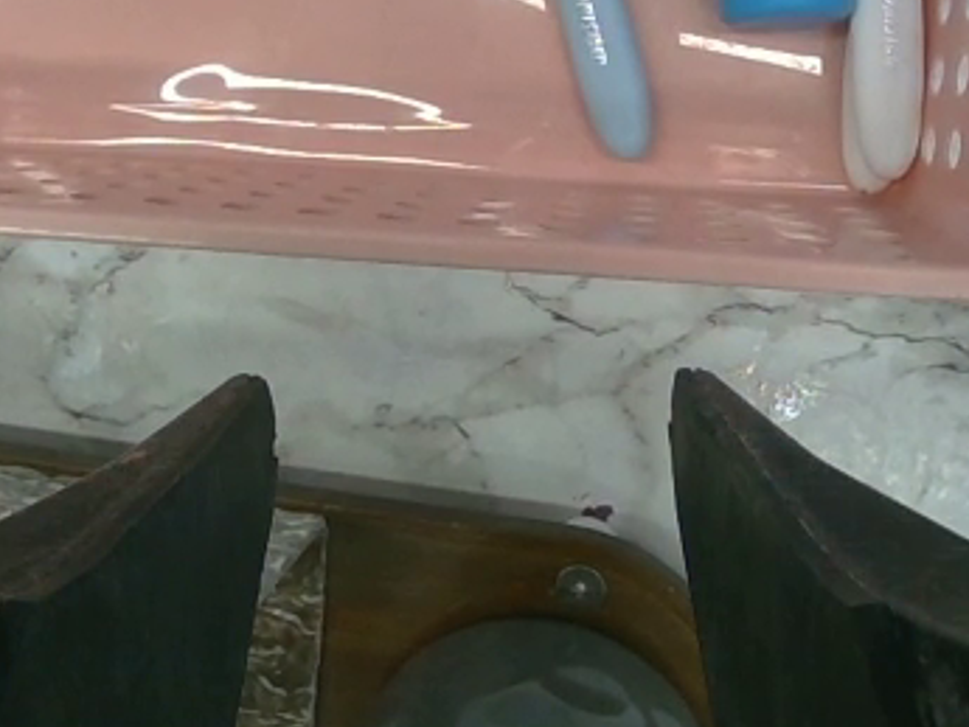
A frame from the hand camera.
Sideways adjustment for the tray at (436, 557)?
Best guess: 1.2 cm to the left.
Tell me how much farther the gripper must advance to line up with the tray at (436, 557).
3.1 cm in the pointing direction.
